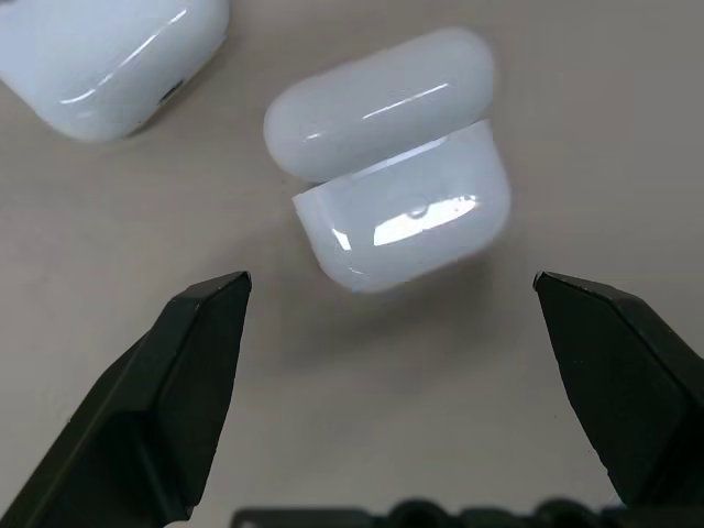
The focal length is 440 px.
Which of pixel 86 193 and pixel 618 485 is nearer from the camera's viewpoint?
pixel 618 485

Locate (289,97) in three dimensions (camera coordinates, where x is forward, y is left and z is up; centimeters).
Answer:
(9.3, 1.3, 3.6)

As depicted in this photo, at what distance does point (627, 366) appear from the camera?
0.070 metres

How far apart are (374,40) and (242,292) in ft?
0.218

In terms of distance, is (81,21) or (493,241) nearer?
(81,21)

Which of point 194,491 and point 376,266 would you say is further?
point 376,266

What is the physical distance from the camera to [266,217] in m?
0.109

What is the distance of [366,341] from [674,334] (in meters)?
0.063

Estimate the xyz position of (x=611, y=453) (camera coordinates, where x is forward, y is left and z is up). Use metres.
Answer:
(0.074, -0.045, -0.033)

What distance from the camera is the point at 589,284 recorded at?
0.291 feet

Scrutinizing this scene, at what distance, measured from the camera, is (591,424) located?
0.262ft

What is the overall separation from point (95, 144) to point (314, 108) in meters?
0.055

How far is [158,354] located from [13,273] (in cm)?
7.0

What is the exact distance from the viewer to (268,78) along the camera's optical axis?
102 mm

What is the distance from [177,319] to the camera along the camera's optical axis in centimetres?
7.1

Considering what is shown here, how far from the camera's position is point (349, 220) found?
0.096 meters

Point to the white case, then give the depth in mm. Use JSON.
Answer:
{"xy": [392, 204], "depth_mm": 96}

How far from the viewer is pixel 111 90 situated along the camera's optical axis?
86 millimetres
